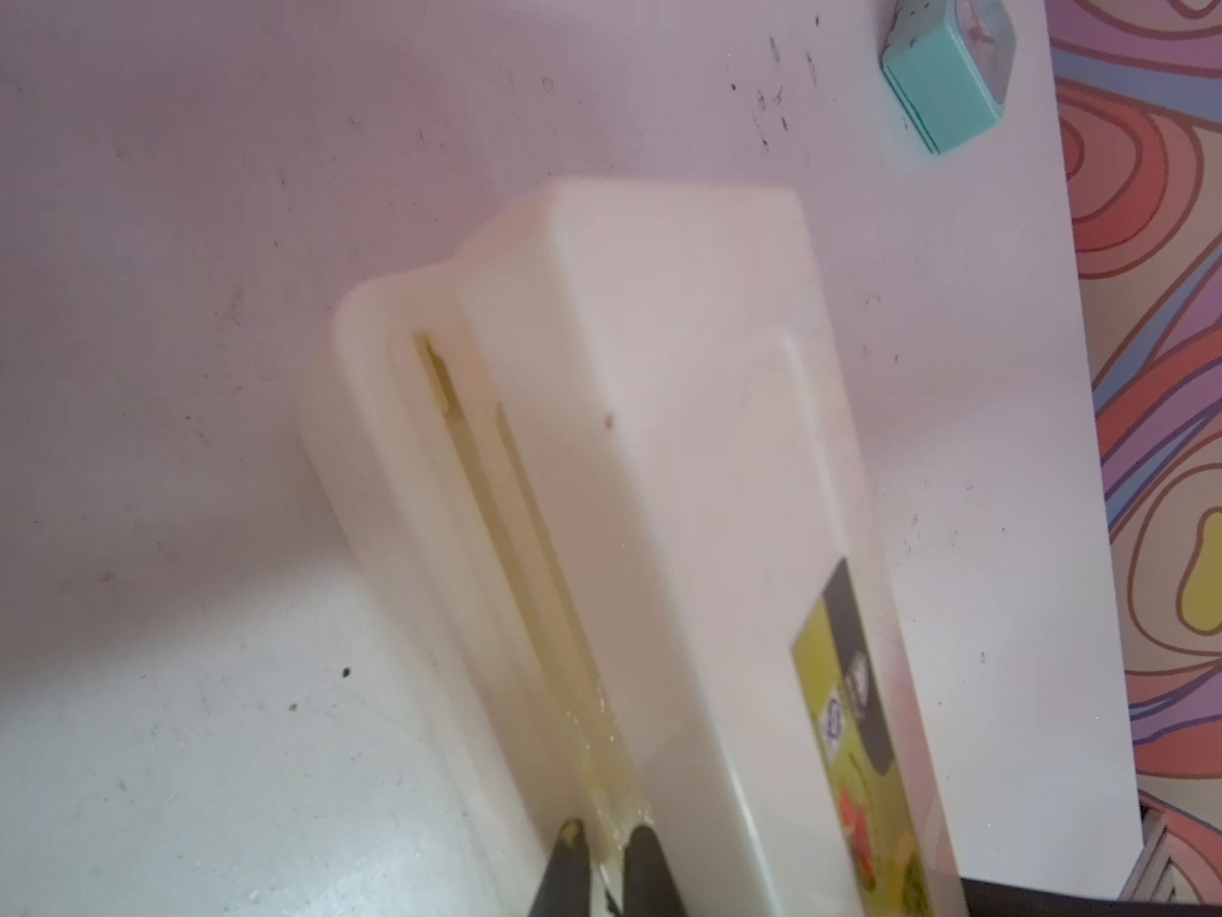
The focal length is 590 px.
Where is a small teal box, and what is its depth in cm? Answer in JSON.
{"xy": [947, 57], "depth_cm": 27.0}
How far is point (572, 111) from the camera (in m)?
0.19
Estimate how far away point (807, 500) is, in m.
0.11
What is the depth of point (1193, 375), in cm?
42.4
